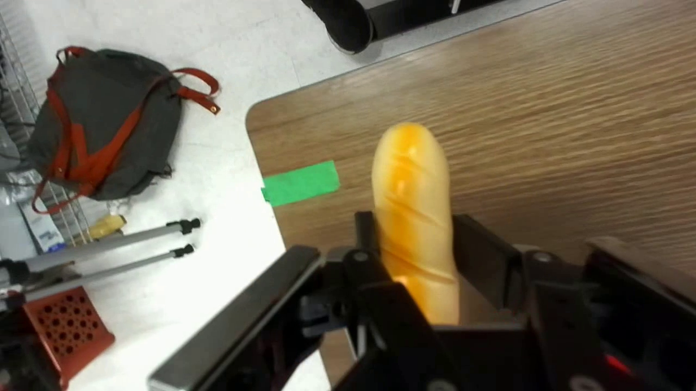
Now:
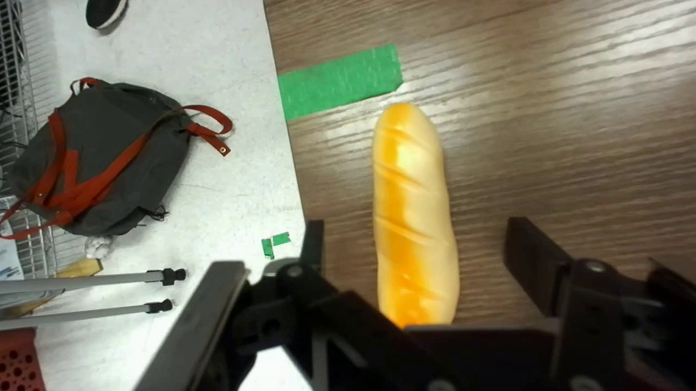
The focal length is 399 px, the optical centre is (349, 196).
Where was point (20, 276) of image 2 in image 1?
[60, 237]
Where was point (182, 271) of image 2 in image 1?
[197, 220]
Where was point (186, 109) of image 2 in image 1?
[173, 73]
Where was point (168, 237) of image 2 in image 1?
[178, 191]
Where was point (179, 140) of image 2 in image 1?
[171, 105]
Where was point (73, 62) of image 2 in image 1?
[51, 27]
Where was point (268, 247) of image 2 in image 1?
[267, 194]
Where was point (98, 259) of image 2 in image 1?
[121, 215]
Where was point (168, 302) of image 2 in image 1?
[190, 246]
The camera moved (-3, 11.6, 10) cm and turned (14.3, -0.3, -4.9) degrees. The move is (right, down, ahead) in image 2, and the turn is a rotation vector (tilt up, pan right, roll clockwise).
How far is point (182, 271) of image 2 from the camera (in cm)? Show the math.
In image 1: (197, 220)
Lens distortion: small
Corrected for the turn = (197, 220) rotated by (-14.3, 0.3, 4.9) degrees = (187, 309)
Disparity in y = 309 - 271 = 38 px
Pixels from centre = 309 - 196 = 113 px
Depth = (focal length * move down - pixels from centre * move ahead) / disparity = (399 * 11.6 - 113 * 10) / 38 = (4628.4 - 1130) / 38 = 3498.4 / 38 = 92.1 cm
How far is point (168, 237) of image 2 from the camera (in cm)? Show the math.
In image 1: (178, 191)
Lens distortion: small
Corrected for the turn = (178, 191) rotated by (-14.3, 0.3, 4.9) degrees = (173, 277)
Disparity in y = 277 - 237 = 40 px
Pixels from centre = 277 - 196 = 81 px
Depth = (focal length * move down - pixels from centre * move ahead) / disparity = (399 * 11.6 - 81 * 10) / 40 = (4628.4 - 810) / 40 = 3818.4 / 40 = 95.5 cm
